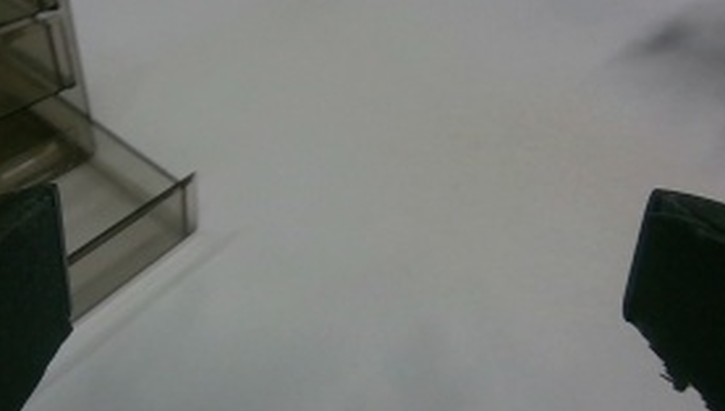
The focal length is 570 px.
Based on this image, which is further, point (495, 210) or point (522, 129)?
point (522, 129)

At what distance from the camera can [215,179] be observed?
0.244 meters

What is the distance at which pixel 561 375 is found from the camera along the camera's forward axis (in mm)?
205

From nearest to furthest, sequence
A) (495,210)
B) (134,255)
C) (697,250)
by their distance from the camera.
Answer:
(697,250) → (134,255) → (495,210)

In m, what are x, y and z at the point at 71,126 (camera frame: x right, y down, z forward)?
(-0.121, -0.033, 0.224)

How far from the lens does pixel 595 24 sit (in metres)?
0.412

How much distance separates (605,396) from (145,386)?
0.498 ft

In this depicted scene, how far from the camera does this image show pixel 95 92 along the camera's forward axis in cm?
27.4

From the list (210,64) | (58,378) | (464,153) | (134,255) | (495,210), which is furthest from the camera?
(210,64)

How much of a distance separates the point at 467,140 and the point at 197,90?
0.141 metres

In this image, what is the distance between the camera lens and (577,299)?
23.1cm

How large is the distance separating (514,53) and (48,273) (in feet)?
1.108

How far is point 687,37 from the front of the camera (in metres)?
0.418

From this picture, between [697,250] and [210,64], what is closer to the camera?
[697,250]

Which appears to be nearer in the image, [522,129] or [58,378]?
[58,378]

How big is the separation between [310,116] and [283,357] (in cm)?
13.7

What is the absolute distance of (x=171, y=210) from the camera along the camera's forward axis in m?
0.198

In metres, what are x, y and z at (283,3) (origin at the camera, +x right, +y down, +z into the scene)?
(-0.053, -0.135, 0.371)

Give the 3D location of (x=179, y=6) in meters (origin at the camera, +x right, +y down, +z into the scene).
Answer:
(-0.117, -0.128, 0.349)

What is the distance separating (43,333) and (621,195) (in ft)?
0.870

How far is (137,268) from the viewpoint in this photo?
19.9 cm

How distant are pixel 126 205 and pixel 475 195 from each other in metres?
0.152

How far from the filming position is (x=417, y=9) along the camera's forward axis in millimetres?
394
